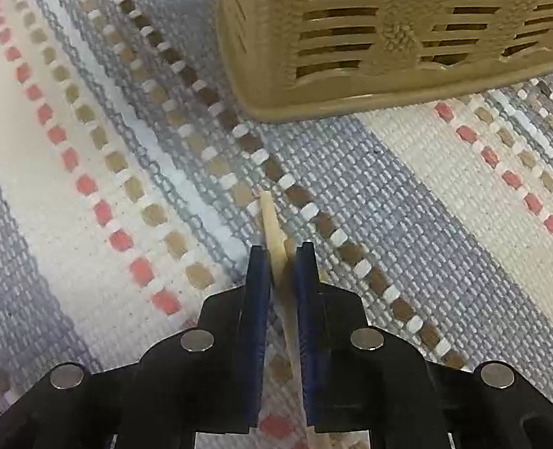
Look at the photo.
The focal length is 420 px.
The Euclidean distance from the surface at (470, 193) to the surface at (517, 183) measures 2.3cm.
From where the picture was taken, the surface at (517, 183) is about 14.6cm away.
From the lens, the surface at (470, 193) is about 14.4cm away.
Relative to the camera, the surface at (450, 120) sits at a depth of 15.2cm.
In this image, the depth of the surface at (15, 291) is roughly 12.6cm.
The estimated depth of the surface at (183, 359) from the camera is 7.8cm.
The surface at (57, 52) is more remote from the camera than the surface at (393, 26) by 4.2cm.
